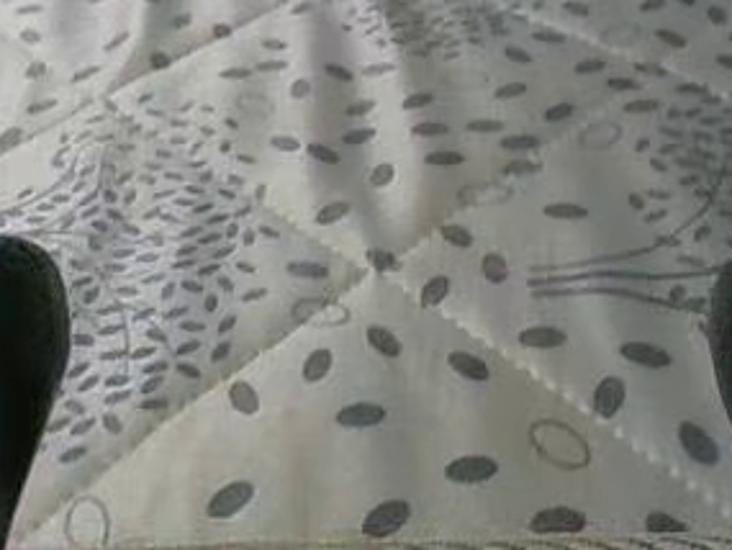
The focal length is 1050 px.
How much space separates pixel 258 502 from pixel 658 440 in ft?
0.233

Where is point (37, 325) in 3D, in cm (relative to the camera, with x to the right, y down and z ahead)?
(-3.1, 0.5, 9.8)

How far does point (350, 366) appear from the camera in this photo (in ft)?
0.670

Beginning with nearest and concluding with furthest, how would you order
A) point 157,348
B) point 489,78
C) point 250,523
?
point 250,523
point 157,348
point 489,78

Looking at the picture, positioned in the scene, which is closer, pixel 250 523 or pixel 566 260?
pixel 250 523

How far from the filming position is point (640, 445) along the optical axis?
18.7 centimetres

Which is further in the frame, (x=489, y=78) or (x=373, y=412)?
(x=489, y=78)

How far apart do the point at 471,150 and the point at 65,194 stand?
98 millimetres

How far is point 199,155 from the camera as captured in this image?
25.6cm

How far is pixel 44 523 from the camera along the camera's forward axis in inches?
7.23

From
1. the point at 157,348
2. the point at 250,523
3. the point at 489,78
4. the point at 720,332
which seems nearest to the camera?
the point at 720,332

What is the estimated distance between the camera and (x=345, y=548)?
177mm

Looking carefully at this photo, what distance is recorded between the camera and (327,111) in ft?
0.869

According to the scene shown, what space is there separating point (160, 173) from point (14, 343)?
6.51 inches

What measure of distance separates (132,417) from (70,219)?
6.4 cm

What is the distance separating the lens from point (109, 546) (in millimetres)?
179

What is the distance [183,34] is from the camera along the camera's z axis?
11.70 inches

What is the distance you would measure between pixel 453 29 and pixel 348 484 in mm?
150

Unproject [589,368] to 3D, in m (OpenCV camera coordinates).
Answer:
(0.042, 0.018, 0.200)

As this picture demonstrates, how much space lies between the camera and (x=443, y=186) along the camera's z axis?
24.0 cm

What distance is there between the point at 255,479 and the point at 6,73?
0.161 metres

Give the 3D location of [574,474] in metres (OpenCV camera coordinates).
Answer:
(0.036, 0.034, 0.184)

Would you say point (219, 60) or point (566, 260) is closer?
point (566, 260)
